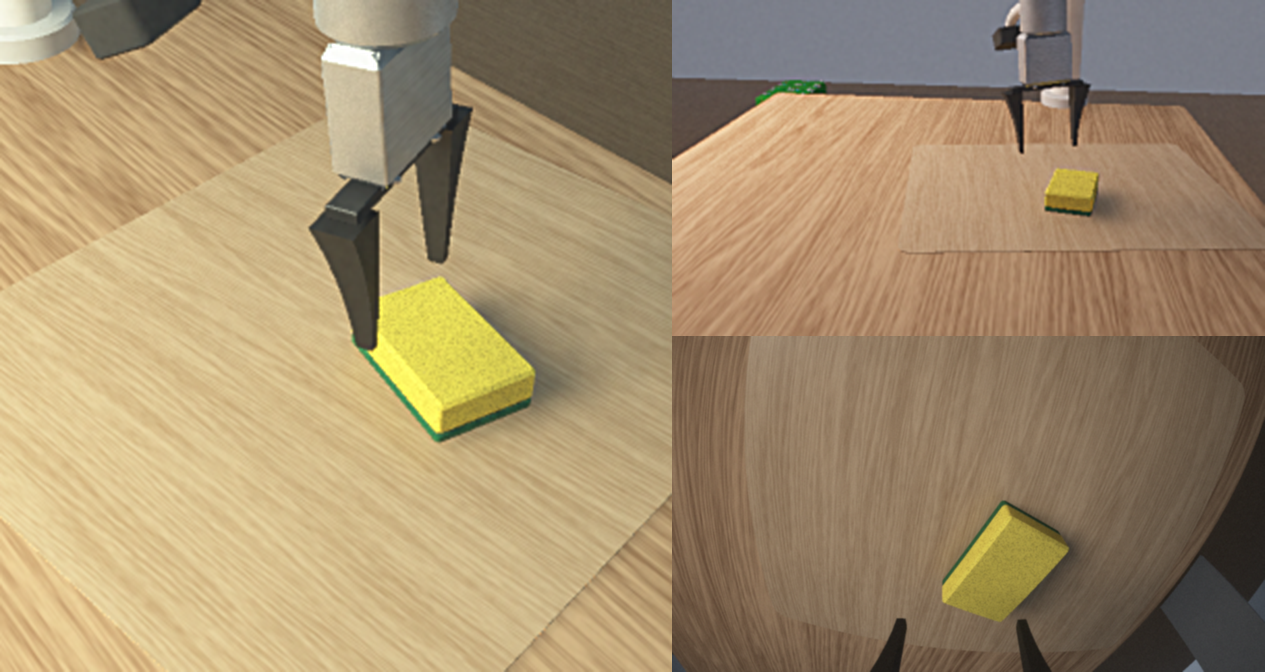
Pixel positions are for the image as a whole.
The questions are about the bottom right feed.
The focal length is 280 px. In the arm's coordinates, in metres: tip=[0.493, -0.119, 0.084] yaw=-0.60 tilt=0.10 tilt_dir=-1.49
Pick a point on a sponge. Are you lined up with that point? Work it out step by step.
Sponge: pixel (1002, 564)
Where the gripper would land: (956, 553)
Offset right in the image ≈ 0.030 m
Offset up in the image ≈ 0.009 m (measured parallel to the ground, though from here the point appears below the landing spot)
Image right, in the arm's axes = (cos(yaw), sin(yaw)) = (cos(-0.60), sin(-0.60)) = (0.825, -0.565)
Image up, in the arm's axes = (-sin(yaw), cos(yaw)) = (0.565, 0.825)
Move = offset right * image right + offset up * image up = 0.030 * (0.825, -0.565) + 0.009 * (0.565, 0.825) = (0.030, -0.010) m
Target = tip + move = (0.493, -0.119) + (0.030, -0.010) = (0.523, -0.129) m
Length of the move = sqrt(0.030^2 + (-0.010)^2) = 0.032 m
Lined up (within 0.02 m)? 0.032 >= 0.02, so no
